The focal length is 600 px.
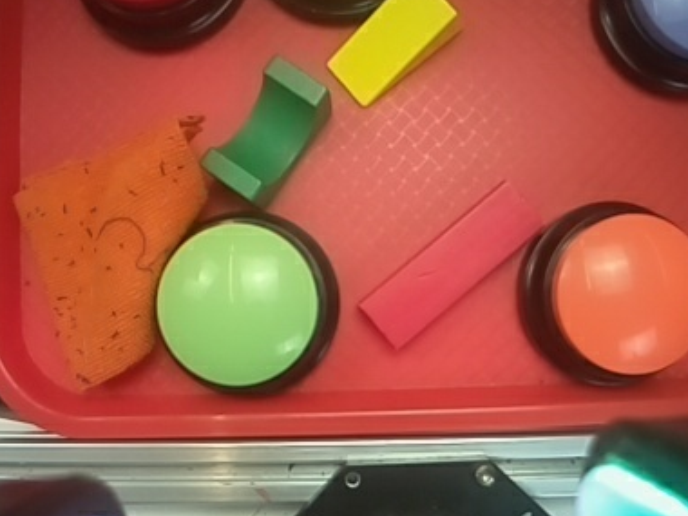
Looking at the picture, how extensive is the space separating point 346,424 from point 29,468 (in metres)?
0.15

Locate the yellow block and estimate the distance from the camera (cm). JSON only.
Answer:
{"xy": [393, 37], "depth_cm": 28.7}

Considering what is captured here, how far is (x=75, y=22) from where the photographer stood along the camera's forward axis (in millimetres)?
305

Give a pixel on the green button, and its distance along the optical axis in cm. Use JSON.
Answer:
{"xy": [239, 305], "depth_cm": 25.8}

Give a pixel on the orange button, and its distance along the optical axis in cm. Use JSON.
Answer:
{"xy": [627, 288], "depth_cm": 25.3}

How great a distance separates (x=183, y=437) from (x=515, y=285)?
0.17 metres

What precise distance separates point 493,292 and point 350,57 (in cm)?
13.3

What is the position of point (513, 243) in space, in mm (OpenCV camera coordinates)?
(78, -7, 275)

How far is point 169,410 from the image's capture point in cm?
27.5

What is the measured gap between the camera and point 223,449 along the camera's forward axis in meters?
0.27

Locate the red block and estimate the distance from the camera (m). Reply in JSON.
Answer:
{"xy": [451, 267], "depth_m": 0.275}

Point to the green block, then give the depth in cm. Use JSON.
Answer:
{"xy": [274, 131], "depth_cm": 28.6}

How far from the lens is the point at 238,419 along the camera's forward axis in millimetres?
271

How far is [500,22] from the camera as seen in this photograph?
30.2 centimetres

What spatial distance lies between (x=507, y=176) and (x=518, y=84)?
47 mm

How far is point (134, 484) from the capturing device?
274 mm

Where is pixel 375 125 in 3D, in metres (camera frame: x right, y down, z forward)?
(0.015, -0.065, 0.296)

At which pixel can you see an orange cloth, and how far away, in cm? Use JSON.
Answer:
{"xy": [109, 248], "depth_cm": 26.8}

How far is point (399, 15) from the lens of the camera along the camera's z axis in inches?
11.20

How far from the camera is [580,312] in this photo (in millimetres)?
254
